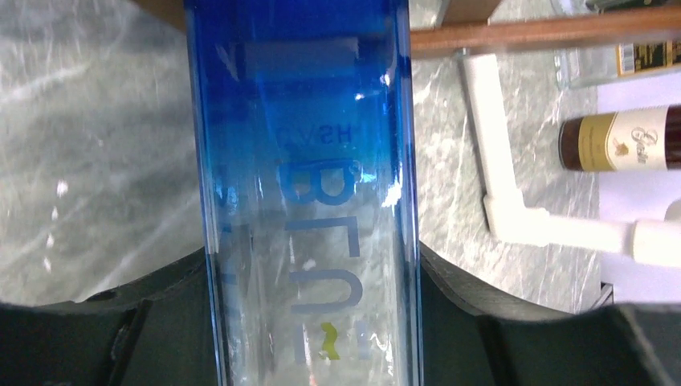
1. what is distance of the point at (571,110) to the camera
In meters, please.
0.485 m
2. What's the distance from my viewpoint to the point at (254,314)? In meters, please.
0.094 m
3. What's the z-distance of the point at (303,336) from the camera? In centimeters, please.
9.5 cm
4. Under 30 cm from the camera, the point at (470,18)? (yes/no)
Yes
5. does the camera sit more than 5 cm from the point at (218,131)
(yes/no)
Yes
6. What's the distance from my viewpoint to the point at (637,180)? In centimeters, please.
58.8 cm
